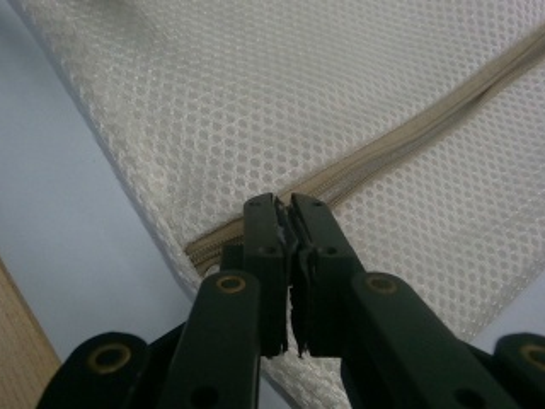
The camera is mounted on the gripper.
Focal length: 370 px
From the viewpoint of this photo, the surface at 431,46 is 158 mm away.
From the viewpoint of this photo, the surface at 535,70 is 169 mm away.
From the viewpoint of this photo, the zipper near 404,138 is 139 mm away.
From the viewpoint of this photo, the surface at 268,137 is 125 mm away.
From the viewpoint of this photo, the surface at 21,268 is 103 mm away.
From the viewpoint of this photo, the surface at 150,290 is 110 mm away.
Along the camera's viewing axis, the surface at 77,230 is 109 mm out.
